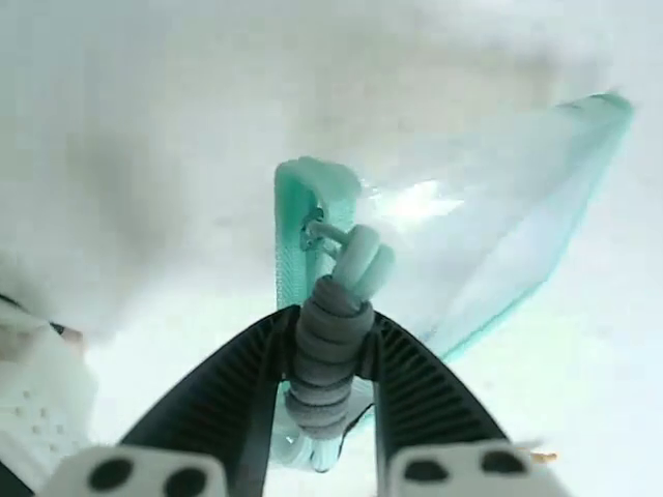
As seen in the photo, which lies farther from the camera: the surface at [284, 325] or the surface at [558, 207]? surface at [558, 207]
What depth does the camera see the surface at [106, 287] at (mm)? 234
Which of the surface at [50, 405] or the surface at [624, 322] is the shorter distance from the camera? surface at [50, 405]
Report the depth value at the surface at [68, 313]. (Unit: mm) 231
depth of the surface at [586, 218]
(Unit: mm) 321
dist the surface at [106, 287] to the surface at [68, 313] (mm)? 21
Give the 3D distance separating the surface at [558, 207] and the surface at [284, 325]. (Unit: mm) 246
